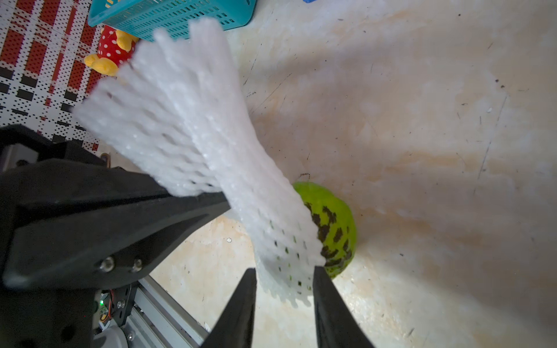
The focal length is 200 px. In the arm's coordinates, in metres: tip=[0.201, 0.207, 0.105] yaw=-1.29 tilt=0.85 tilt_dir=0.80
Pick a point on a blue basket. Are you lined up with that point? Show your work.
Blue basket: at (134, 16)
Spot straight below the gripper: (335, 256)
Offset right in the picture ≈ -0.264 m
Offset up in the picture ≈ 0.314 m
Picture right, in the arm's axes = (cos(yaw), sin(yaw)) = (cos(-1.29), sin(-1.29)) = (0.277, -0.961)
Picture up, in the arm's axes = (-sin(yaw), cos(yaw)) = (0.961, 0.277)
Move = offset right · picture right + offset up · picture up = -0.264 · (0.277, -0.961) + 0.314 · (0.961, 0.277) = (0.229, 0.341) m
New position = tip + move = (0.201, 0.207) + (0.229, 0.341) = (0.430, 0.548) m
Length of the move = √(0.229² + 0.341²) = 0.411 m
Lined up (within 0.02 m)? 0.411 ≥ 0.02, so no
